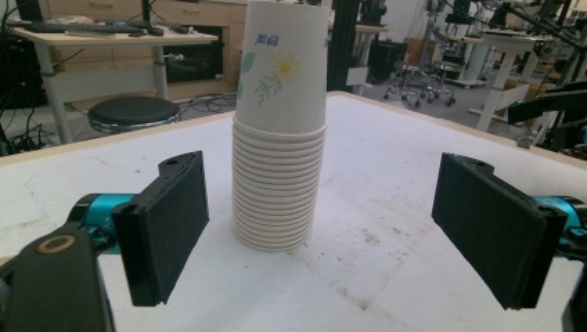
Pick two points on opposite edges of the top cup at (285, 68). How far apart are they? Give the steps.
True span ≈ 5.7 cm
Edge pixels: (241, 65), (326, 71)
Apparent span = √((326 - 241)² + (71 - 65)²) = 85 px
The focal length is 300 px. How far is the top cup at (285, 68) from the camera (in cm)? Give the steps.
Distance from the camera = focal length · true span / apparent span = 300 · 5.7 / 85 = 20.1 cm
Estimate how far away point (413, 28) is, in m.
4.490
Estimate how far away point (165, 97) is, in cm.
185.6
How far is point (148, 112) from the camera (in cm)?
110.0
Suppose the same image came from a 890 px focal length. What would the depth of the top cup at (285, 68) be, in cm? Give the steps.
Distance from the camera = focal length · true span / apparent span = 890 · 5.7 / 85 = 59.7 cm
